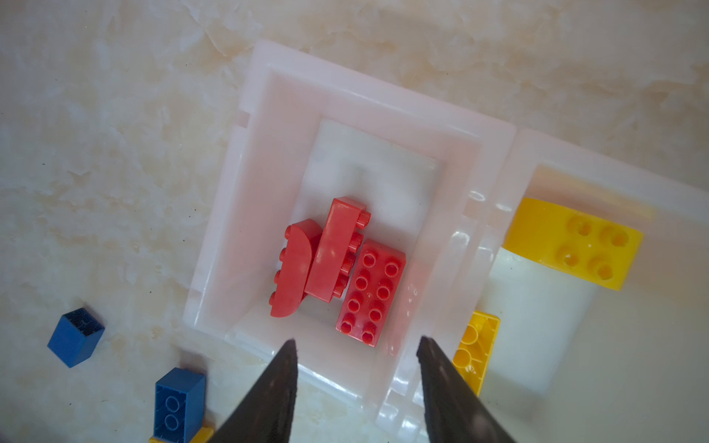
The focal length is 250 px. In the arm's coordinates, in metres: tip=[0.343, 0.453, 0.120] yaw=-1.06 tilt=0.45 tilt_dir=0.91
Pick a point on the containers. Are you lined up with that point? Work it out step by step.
Containers: at (268, 115)
Where the gripper would land: (375, 283)
Gap right in the image ~ -0.048 m
Gap up in the image ~ 0.094 m
Image right, in the arm's axes = (cos(yaw), sin(yaw)) = (cos(-1.06), sin(-1.06)) = (0.489, -0.872)
Image up, in the arm's axes = (-sin(yaw), cos(yaw)) = (0.872, 0.489)
Move = gap right * image right + gap up * image up = -0.048 * (0.489, -0.872) + 0.094 * (0.872, 0.489) = (0.058, 0.088) m
New position = tip + move = (0.343, 0.453) + (0.058, 0.088) = (0.401, 0.541) m
Length of the move = sqrt(0.058**2 + 0.088**2) = 0.105 m
Lined up (within 0.02 m)? 0.105 >= 0.02, so no
